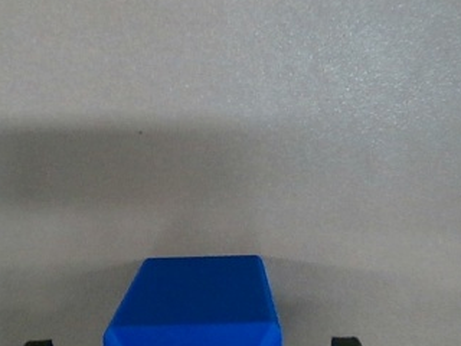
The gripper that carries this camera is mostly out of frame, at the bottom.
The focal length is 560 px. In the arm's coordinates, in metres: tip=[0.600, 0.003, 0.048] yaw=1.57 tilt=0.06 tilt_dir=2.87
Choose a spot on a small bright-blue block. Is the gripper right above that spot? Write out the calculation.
Small bright-blue block: at (192, 338)
Spot straight below the gripper: (197, 343)
Gap right in the picture ≈ 0.000 m
Gap up in the picture ≈ 0.007 m
Picture right, in the arm's axes = (cos(yaw), sin(yaw)) = (cos(1.57), sin(1.57)) = (0.001, 1.000)
Picture up, in the arm's axes = (-sin(yaw), cos(yaw)) = (-1.000, 0.001)
Move = gap right × picture right + gap up × picture up = 0.000 × (0.001, 1.000) + 0.007 × (-1.000, 0.001) = (-0.007, 0.000) m
Target = tip + move = (0.600, 0.003) + (-0.007, 0.000) = (0.593, 0.003) m
Length of the move = √((-0.007)² + 0.000²) = 0.007 m
Lined up (within 0.02 m)? 0.007 < 0.02, so yes
